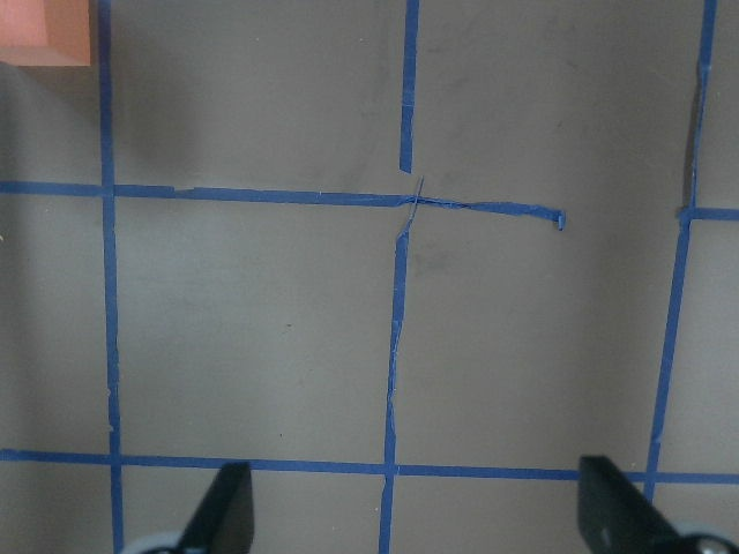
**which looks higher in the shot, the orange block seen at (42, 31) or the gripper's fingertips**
In the shot, the orange block seen at (42, 31) appears higher than the gripper's fingertips.

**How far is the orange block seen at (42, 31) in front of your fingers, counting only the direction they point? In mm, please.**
223 mm forward.

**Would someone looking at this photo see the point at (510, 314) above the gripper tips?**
Yes.

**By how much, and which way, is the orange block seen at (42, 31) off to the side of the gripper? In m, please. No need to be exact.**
Roughly 0.24 m left for the orange block seen at (42, 31).

